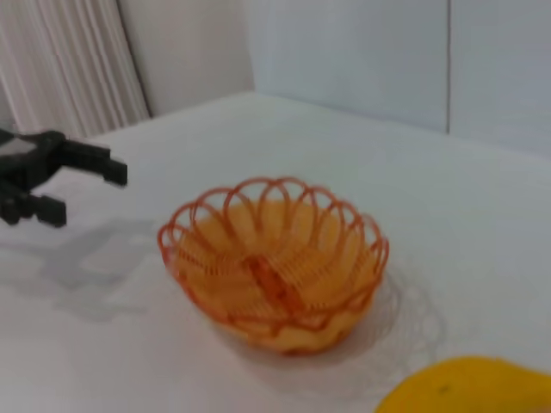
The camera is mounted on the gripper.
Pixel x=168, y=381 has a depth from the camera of 29.0 centimetres.
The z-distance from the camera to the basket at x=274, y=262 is 37.5 centimetres.
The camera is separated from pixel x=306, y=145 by 60.1 centimetres.
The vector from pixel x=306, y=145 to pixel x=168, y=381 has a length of 36.4 centimetres.
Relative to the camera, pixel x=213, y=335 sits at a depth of 31.9 centimetres.
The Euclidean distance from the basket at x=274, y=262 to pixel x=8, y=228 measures 30.3 centimetres.
